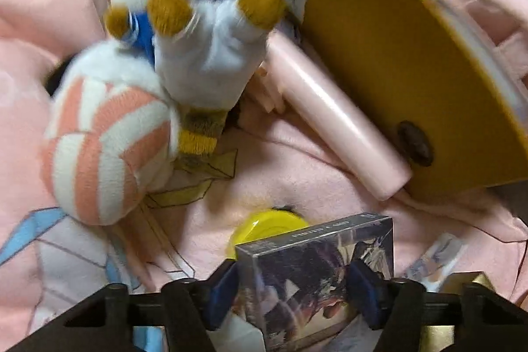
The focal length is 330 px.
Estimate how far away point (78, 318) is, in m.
0.068
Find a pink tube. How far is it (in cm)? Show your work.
Position in the image: (356, 140)
Edges: (314, 130), (349, 98)
Size in the image = sqrt((349 - 314)^2 + (130 - 98)^2) = 47 px
Physical size: about 2.7 cm
Depth = focal length * physical size / size in the image = 330 * 2.7 / 47 = 19.0 cm
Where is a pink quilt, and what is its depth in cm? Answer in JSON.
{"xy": [20, 261], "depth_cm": 8.8}
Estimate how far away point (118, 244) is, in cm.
14.1
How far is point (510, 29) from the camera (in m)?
0.101
